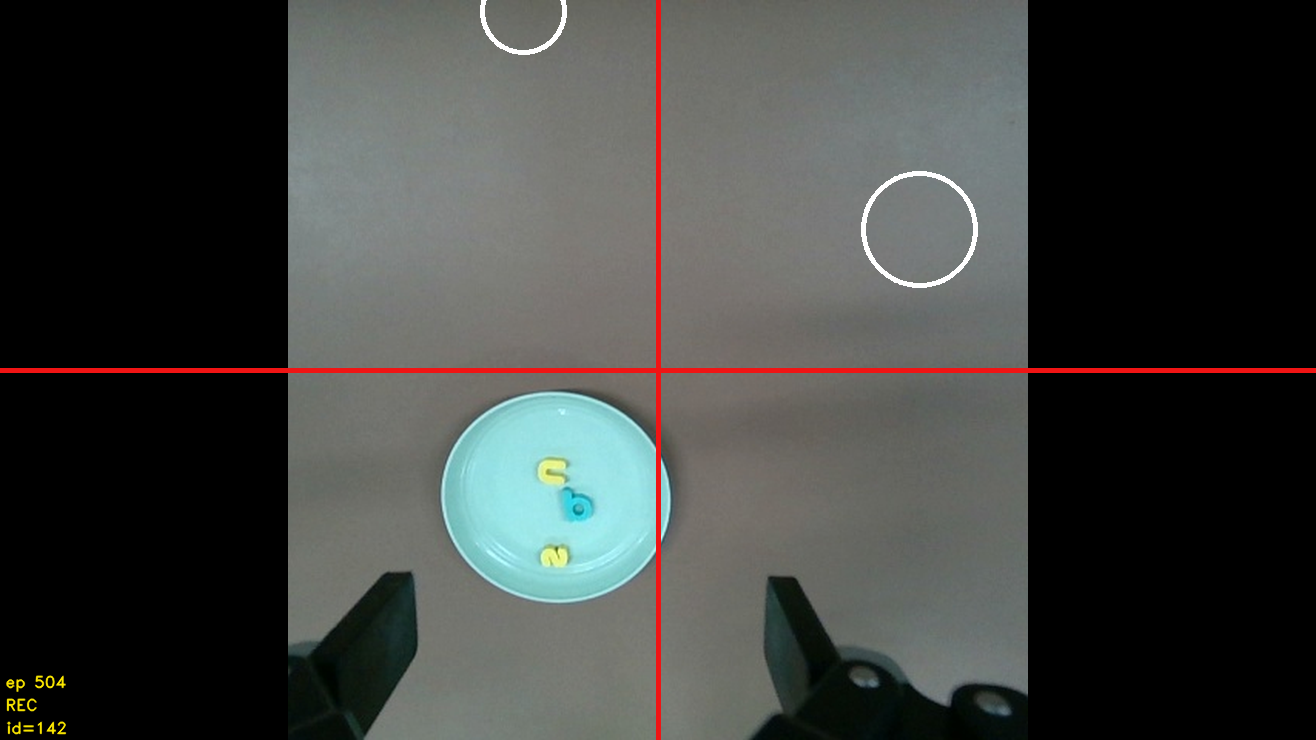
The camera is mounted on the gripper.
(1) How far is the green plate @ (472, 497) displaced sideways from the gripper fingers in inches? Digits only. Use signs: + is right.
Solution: -5.2
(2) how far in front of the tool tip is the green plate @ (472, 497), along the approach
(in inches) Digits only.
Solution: 14.3
